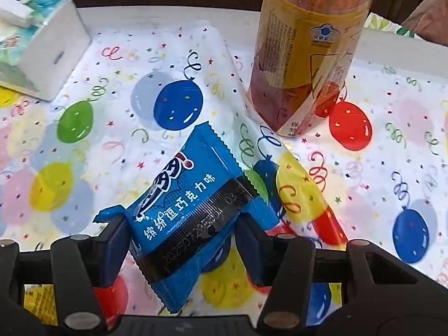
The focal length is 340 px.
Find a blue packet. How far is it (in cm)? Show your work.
Position in the image: (186, 200)
Opposite edges: (136, 264), (242, 169)
Size in pixels = sqrt((242 - 136)^2 + (264 - 169)^2) = 142 px
Actual size: about 6.2 cm
Depth = focal length * actual size / size in pixels = 340 * 6.2 / 142 = 14.8 cm
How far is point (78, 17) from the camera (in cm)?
31.1
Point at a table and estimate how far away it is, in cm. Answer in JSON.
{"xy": [4, 155], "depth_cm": 29.9}
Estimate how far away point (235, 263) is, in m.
0.234
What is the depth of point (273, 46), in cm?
19.6
